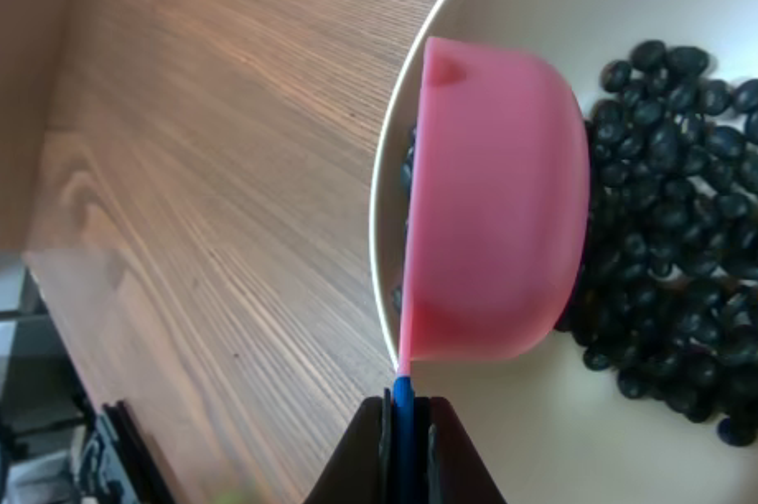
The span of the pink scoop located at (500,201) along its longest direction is sixty millimetres.
